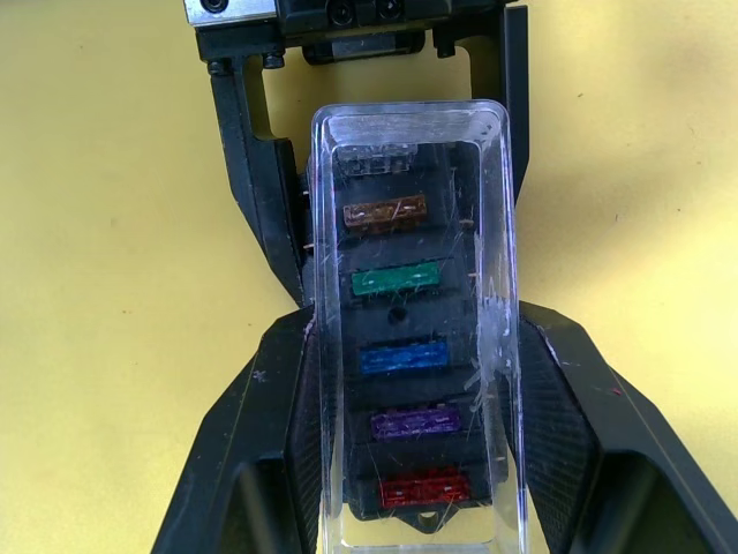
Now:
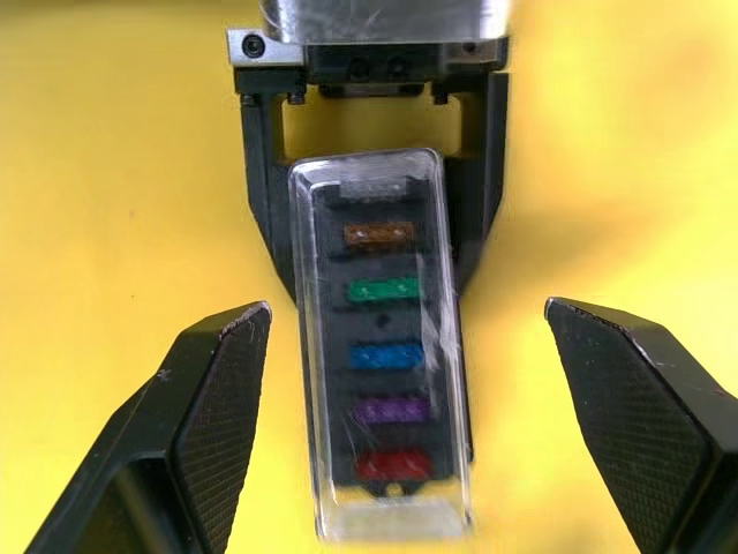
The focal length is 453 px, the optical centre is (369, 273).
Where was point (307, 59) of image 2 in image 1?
[278, 6]
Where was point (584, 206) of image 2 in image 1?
[624, 158]
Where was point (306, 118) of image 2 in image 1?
[291, 88]
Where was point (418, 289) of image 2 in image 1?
[436, 274]
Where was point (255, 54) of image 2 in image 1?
[217, 9]
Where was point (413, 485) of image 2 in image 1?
[452, 507]
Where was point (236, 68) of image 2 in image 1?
[199, 29]
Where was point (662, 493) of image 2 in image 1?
on the gripper
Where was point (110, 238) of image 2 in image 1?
[85, 246]
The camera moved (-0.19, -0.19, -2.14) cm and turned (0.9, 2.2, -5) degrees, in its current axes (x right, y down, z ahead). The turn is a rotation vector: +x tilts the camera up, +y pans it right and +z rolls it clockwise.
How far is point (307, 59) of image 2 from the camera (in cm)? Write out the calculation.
Match in image 1: (278, 6)
Lens distortion: small
Without the rotation = (278, 6) rotated by (-0.9, -2.2, 5) degrees = (284, 6)
Parallax in y = 6 − 59 = -53 px
Pixels from centre = 6 − 273 = -267 px
Depth = (focal length × move down − pixels from centre × move ahead) ÷ parallax = (453 × (-0.19) − (-267) × (-2.14)) ÷ (-53) = (-86.07 − 571.38) ÷ (-53) = -657.45 ÷ (-53) = 12.4 cm
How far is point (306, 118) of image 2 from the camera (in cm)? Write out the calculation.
Match in image 1: (291, 88)
Lens distortion: small
Without the rotation = (291, 88) rotated by (-0.9, -2.2, 5) degrees = (290, 88)
Parallax in y = 88 − 118 = -30 px
Pixels from centre = 88 − 273 = -185 px
Depth = (focal length × move down − pixels from centre × move ahead) ÷ parallax = (453 × (-0.19) − (-185) × (-2.14)) ÷ (-30) = (-86.07 − 395.9) ÷ (-30) = -481.97 ÷ (-30) = 16.1 cm
